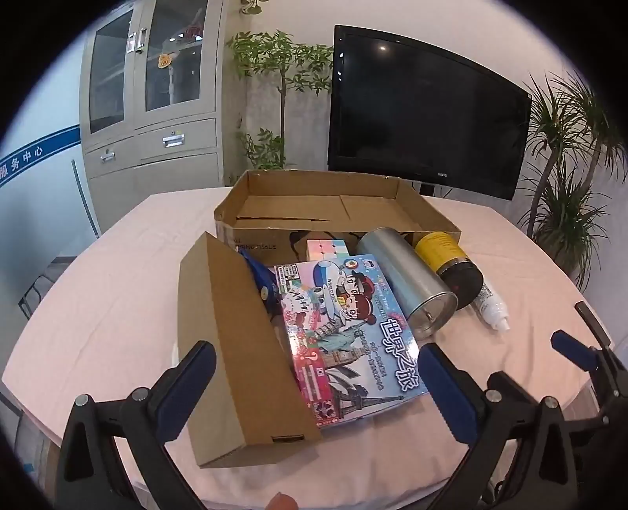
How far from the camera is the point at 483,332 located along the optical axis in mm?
299

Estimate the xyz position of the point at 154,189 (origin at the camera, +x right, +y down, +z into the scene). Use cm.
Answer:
(-72.5, -34.8, 87.3)

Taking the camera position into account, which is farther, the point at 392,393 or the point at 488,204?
the point at 488,204

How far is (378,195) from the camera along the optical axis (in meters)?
0.666

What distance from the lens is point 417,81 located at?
2.451ft

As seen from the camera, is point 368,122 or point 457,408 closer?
point 457,408

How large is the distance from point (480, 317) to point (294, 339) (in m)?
0.307

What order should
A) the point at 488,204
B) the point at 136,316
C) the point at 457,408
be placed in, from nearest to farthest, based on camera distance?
the point at 457,408
the point at 136,316
the point at 488,204

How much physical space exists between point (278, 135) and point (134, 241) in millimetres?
916

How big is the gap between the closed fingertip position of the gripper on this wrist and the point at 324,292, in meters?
0.122

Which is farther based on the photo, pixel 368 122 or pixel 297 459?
pixel 368 122

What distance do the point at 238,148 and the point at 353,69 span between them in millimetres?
660

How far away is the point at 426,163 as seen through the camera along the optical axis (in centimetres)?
96.4

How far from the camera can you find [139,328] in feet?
0.918

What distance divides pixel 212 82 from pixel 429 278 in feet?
3.204

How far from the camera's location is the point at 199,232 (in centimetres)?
51.2

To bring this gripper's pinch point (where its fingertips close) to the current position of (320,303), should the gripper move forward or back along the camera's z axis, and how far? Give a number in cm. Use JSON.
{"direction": "forward", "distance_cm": 11.2}

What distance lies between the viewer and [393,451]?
0.178 meters

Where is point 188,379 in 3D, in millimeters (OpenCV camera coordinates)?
(-51, 45, 80)

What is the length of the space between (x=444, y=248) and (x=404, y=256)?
0.270ft

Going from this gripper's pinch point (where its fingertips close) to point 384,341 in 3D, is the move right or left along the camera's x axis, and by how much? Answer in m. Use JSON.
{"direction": "right", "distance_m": 0.066}

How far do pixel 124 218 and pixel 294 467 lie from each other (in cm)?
81.0

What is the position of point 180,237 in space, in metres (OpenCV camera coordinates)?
(-0.309, -0.066, 0.489)

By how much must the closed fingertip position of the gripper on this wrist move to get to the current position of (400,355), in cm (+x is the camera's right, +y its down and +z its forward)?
(8.0, 4.9, 7.9)

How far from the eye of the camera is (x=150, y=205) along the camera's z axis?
670 mm

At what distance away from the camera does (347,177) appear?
63.3cm

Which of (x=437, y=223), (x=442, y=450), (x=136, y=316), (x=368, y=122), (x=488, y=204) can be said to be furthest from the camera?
(x=488, y=204)
